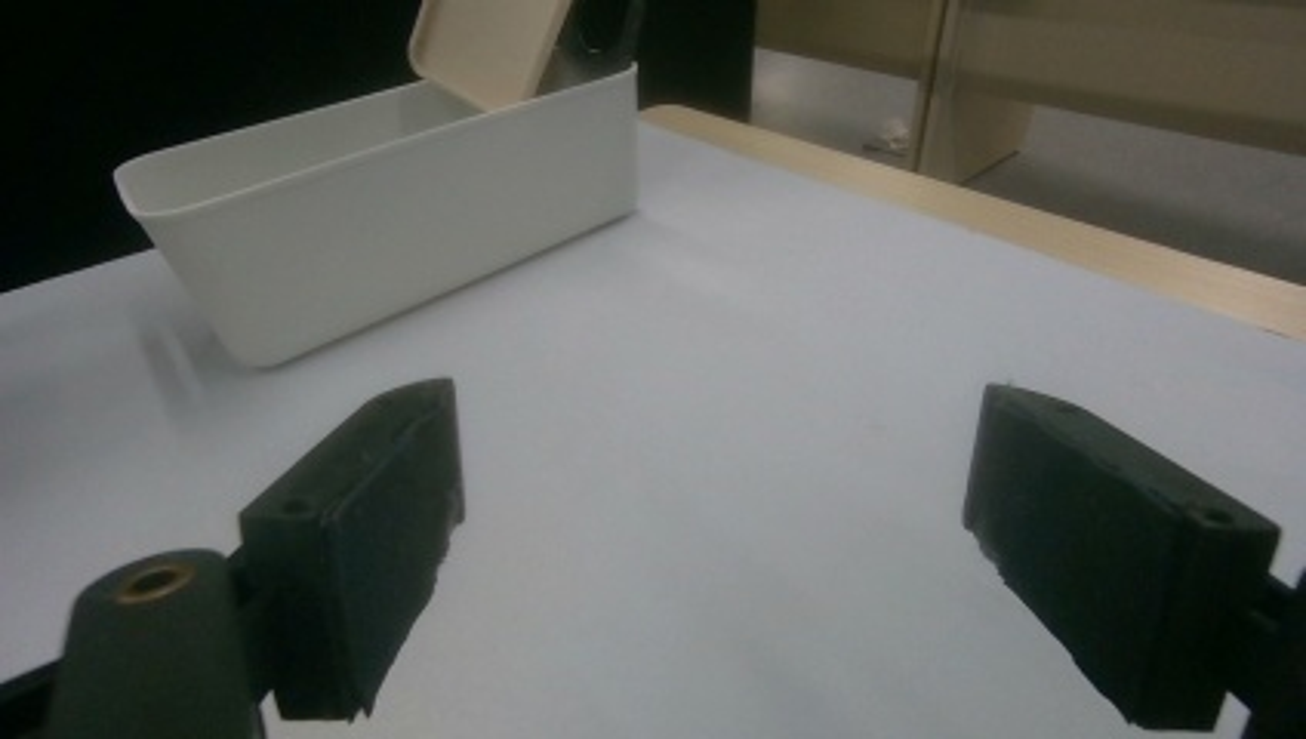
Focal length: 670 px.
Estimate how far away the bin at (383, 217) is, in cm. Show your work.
Physical size ≈ 27.4 cm
Edge pixels: (168, 262), (635, 61)
Apparent size = √((635 - 168)² + (262 - 61)²) = 508 px
Depth = focal length · physical size / apparent size = 670 · 27.4 / 508 = 36.1 cm
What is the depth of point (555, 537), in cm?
25.7
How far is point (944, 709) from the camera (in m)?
0.20
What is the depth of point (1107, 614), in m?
0.07
